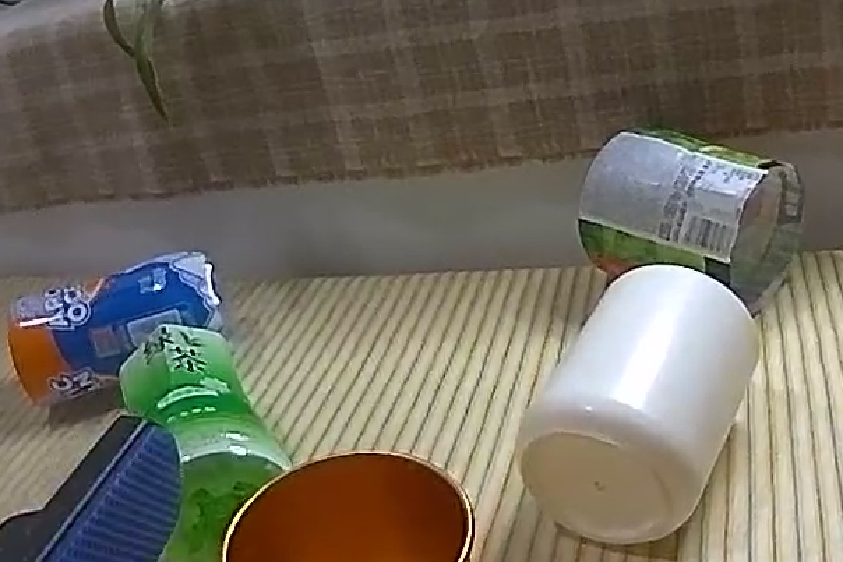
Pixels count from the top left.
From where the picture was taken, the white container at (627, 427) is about 27.2 cm away.
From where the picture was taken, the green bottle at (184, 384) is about 32.3 cm away.
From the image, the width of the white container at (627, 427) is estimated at 6.5 cm.
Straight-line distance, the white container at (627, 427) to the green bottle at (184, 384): 17.9 cm.
